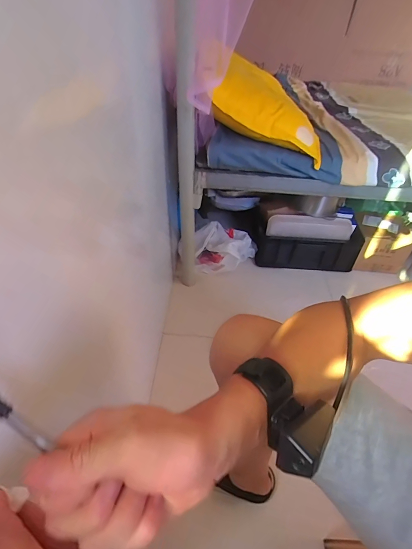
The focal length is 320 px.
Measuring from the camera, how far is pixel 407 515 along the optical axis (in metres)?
0.354

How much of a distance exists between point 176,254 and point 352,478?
984mm

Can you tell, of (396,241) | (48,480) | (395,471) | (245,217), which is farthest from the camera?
(245,217)

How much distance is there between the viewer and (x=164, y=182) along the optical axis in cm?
104.4

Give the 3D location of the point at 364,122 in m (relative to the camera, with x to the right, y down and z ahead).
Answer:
(0.580, -0.557, 1.154)

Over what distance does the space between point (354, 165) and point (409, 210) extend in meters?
0.712

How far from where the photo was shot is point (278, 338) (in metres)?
0.325

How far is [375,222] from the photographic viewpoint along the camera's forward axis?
4.241 ft

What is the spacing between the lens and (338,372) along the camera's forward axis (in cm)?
32.2

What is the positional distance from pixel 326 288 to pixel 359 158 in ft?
1.887

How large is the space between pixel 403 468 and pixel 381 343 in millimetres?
157

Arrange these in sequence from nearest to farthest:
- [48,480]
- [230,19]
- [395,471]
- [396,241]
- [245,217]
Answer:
[48,480], [395,471], [230,19], [396,241], [245,217]

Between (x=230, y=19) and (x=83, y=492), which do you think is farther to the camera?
(x=230, y=19)

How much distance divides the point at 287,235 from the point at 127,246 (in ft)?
2.053

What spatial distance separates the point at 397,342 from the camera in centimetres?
31.6

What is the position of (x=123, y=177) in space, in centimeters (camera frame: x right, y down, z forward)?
(-28.3, -33.3, 107.9)

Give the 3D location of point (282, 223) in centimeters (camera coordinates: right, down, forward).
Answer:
(28.6, -19.1, 117.7)

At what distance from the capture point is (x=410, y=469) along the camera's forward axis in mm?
359

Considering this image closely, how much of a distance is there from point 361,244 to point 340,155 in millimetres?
465

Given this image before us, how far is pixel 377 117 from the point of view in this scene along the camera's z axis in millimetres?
1174

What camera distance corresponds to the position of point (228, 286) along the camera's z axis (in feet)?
4.116

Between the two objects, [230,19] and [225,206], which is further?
[225,206]
